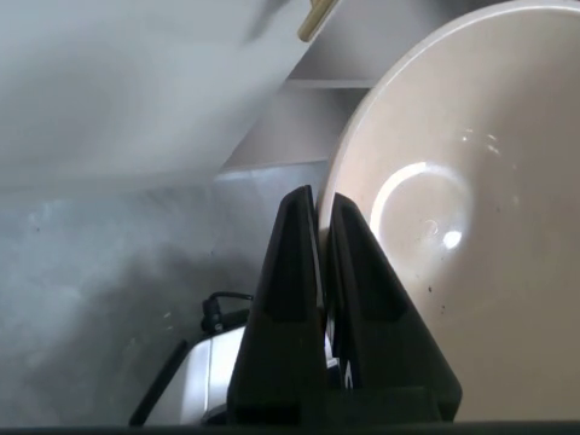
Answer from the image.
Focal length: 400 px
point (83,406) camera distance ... 63.0 centimetres
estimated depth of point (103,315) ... 66.6 centimetres
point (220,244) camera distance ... 78.3 centimetres
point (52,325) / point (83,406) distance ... 14.2 centimetres
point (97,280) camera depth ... 67.2 centimetres
